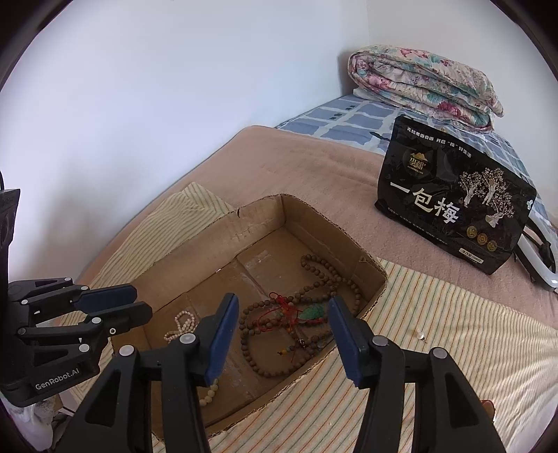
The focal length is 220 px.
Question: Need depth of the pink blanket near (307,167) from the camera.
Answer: approx. 404 millimetres

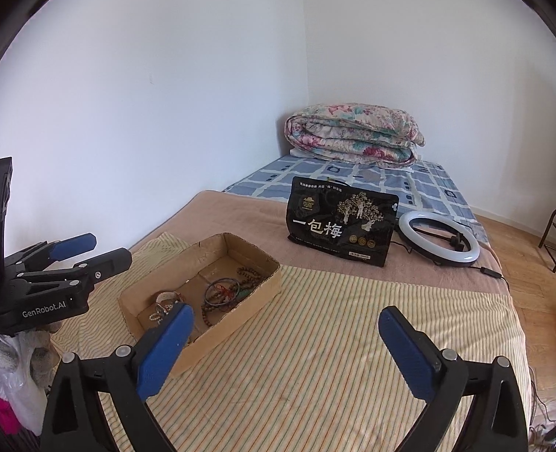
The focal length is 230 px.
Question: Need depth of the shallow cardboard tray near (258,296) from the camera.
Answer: approx. 341 millimetres

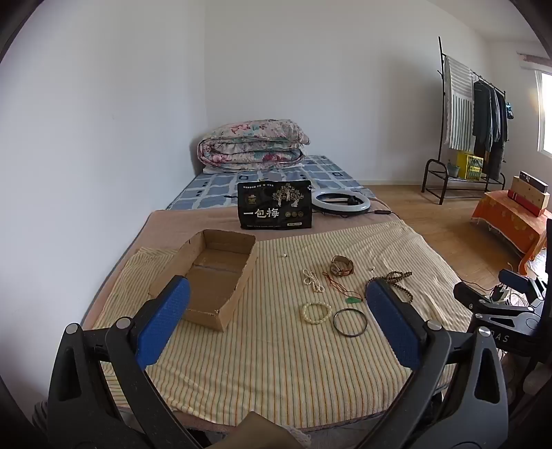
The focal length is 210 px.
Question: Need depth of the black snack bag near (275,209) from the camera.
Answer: approx. 680 millimetres

